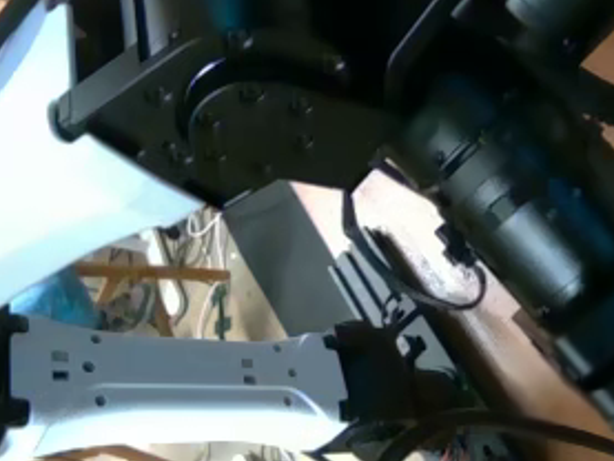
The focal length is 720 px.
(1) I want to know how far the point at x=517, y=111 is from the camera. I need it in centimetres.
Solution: 20.4cm
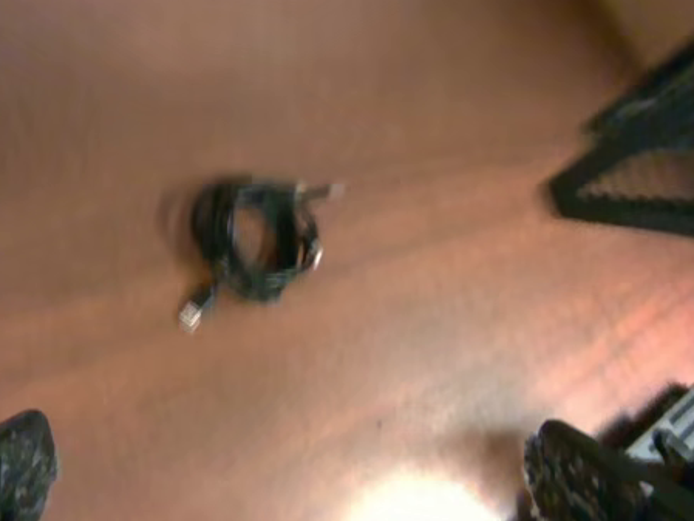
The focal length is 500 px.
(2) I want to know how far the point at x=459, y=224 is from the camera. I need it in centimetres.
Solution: 55.3cm
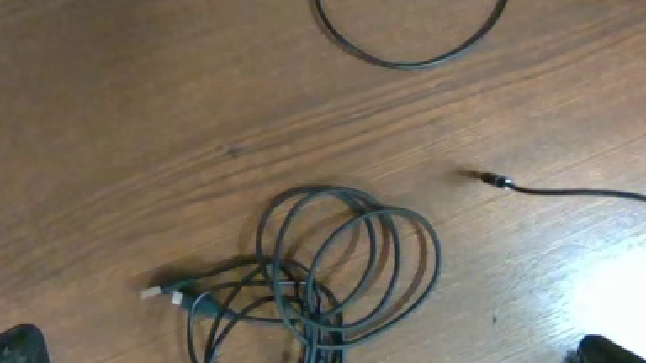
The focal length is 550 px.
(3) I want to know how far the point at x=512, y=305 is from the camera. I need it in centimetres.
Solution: 38.2cm
